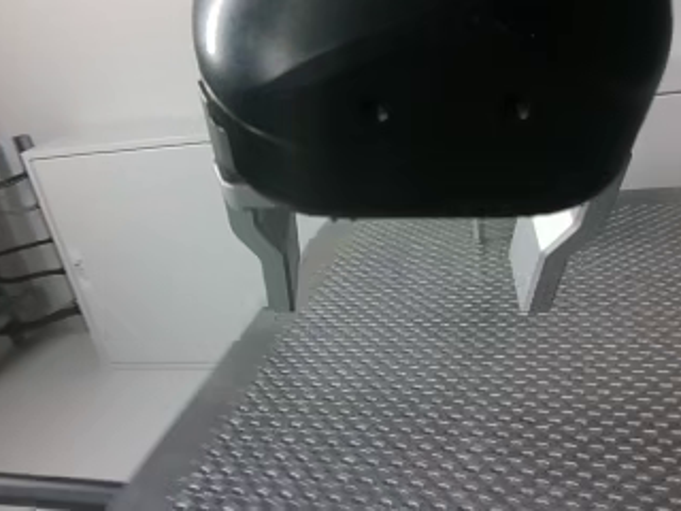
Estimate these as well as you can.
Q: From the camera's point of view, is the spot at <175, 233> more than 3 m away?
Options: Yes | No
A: No
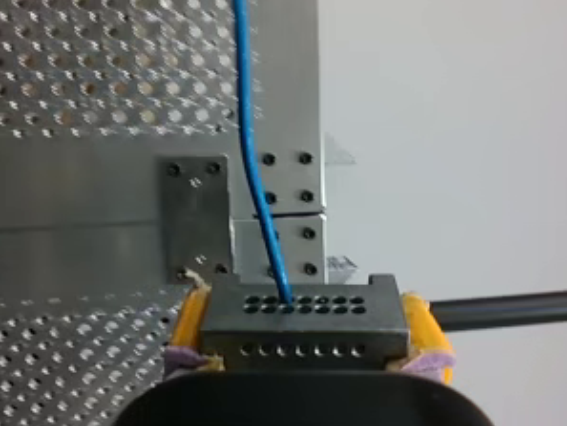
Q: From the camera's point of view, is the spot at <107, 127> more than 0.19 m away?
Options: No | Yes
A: Yes
